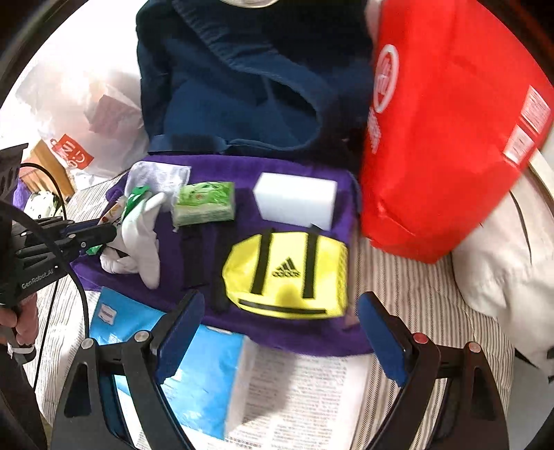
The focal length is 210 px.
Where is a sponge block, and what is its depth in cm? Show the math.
Position in the image: (285, 199)
Edge pixels: (253, 194), (334, 206)
Span in the image = √((334 − 253)² + (206 − 194)²) = 82 px
Actual span ≈ 8.2 cm
Depth = focal length × actual span / span in the image = 210 × 8.2 / 82 = 21.0 cm
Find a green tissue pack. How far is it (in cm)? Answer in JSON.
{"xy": [204, 202], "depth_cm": 23.0}
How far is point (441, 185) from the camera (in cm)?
13.0
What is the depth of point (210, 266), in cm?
22.3
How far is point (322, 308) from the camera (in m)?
0.15
